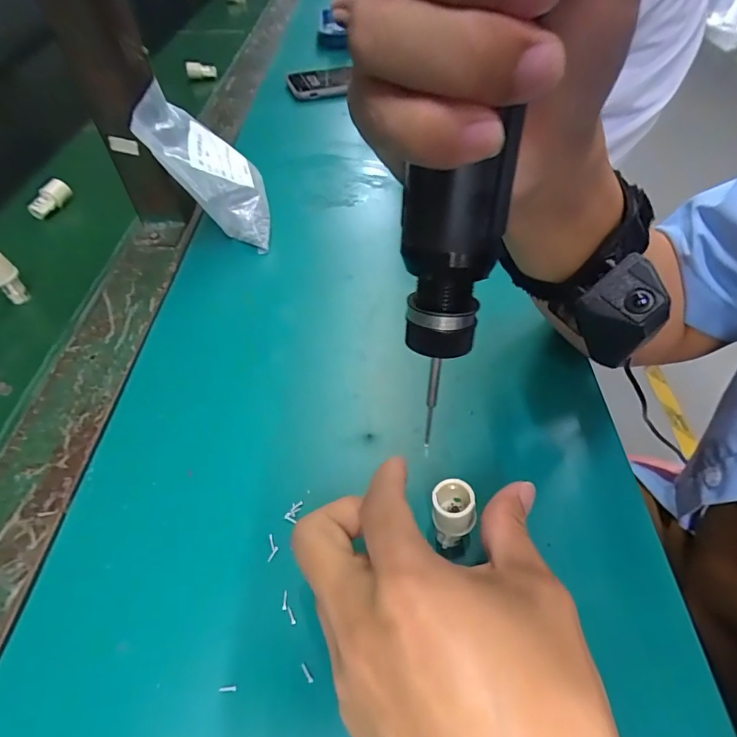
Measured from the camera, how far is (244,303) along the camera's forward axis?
0.352 metres

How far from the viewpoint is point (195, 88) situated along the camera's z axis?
68.4 centimetres

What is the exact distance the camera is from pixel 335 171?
1.582 feet

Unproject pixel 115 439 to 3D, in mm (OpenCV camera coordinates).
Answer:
(-149, 42, 270)

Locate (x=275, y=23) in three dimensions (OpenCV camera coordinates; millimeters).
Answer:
(-167, -621, 826)

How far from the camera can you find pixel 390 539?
0.150 m

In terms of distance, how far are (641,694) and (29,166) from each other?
26.92 inches

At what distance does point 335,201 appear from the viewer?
44.3 cm

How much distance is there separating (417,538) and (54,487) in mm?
210

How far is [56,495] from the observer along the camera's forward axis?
0.245 m

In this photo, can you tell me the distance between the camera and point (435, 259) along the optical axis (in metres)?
0.142

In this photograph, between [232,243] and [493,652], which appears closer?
[493,652]

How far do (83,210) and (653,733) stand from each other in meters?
0.608

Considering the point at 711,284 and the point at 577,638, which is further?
the point at 711,284

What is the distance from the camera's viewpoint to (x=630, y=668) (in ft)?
0.690

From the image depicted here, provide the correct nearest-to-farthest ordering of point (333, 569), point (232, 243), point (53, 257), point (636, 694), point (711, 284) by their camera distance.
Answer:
point (333, 569), point (636, 694), point (711, 284), point (232, 243), point (53, 257)

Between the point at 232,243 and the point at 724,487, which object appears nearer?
the point at 724,487

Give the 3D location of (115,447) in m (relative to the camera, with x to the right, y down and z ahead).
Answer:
(-0.147, 0.046, 0.267)

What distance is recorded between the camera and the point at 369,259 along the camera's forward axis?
390 mm

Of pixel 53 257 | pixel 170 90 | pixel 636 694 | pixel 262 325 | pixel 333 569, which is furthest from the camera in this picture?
pixel 170 90

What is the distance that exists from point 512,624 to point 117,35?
1.323 feet

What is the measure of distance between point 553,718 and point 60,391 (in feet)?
1.001

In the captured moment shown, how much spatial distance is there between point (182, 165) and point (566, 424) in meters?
0.326
